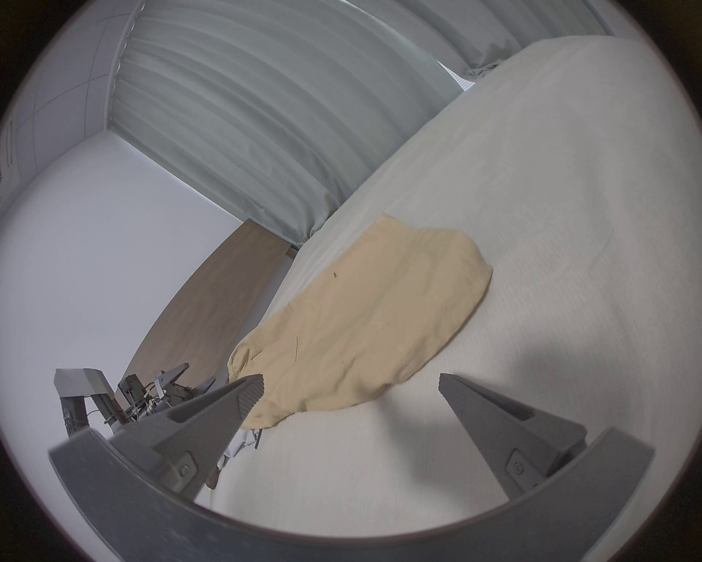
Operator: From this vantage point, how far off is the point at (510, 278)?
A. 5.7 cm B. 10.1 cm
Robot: B
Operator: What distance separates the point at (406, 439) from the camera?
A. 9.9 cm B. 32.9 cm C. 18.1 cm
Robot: A
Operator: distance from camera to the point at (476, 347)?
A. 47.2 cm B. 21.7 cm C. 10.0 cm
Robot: C
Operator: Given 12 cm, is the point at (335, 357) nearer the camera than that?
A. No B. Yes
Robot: A
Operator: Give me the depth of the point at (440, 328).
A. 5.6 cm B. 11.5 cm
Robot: B
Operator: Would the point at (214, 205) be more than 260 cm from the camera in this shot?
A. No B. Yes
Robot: A
